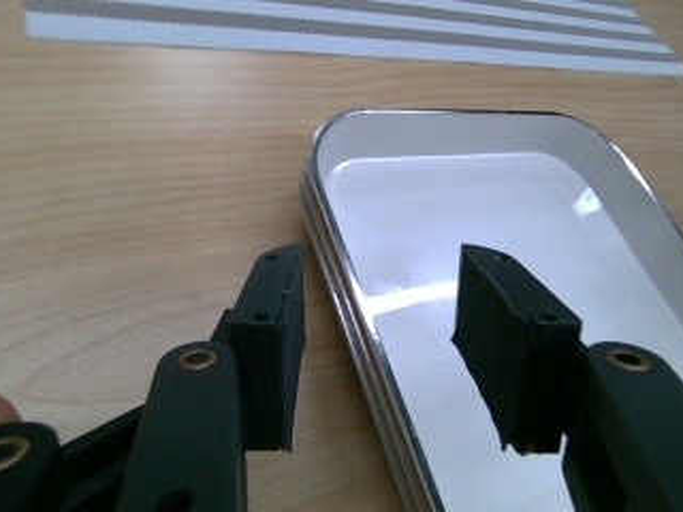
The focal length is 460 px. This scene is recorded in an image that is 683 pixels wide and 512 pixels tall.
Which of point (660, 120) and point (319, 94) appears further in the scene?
point (660, 120)

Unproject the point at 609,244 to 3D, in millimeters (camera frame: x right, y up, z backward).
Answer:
(120, 5, -207)

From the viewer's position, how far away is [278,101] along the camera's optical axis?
19.4 centimetres

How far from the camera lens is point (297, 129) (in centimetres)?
18.9

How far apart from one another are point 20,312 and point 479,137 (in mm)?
175

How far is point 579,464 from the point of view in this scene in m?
0.07

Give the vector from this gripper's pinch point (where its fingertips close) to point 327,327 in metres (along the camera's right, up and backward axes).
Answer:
(-0.015, -0.016, -0.036)

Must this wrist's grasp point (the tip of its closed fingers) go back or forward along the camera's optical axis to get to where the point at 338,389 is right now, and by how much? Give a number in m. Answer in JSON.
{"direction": "forward", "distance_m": 0.027}

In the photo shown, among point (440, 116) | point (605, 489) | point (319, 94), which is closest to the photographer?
point (605, 489)

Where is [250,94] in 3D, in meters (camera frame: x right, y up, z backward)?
(-0.037, 0.067, -0.190)

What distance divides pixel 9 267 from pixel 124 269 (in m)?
0.03

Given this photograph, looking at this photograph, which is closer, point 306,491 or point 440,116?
point 306,491

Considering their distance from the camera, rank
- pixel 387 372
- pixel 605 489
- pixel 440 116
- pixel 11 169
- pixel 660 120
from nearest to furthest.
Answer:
1. pixel 605 489
2. pixel 387 372
3. pixel 11 169
4. pixel 440 116
5. pixel 660 120

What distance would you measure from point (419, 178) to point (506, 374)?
0.12 m

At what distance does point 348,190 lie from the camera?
175 millimetres

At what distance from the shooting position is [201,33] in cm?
19.9

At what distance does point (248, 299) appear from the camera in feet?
0.26

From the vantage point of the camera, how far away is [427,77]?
0.24 m

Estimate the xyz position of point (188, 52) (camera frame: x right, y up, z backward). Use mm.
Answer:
(-64, 85, -191)

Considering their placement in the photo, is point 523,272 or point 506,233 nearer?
point 523,272

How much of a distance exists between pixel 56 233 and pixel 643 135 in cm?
32.6

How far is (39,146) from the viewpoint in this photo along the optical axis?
5.76 inches

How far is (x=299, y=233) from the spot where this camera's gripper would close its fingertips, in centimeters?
5.8

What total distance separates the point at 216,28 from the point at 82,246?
0.12m

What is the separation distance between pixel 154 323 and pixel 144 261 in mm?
20

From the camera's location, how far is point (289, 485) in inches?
4.78

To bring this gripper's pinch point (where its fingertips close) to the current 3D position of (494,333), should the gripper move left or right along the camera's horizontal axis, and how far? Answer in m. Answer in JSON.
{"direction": "right", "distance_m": 0.018}
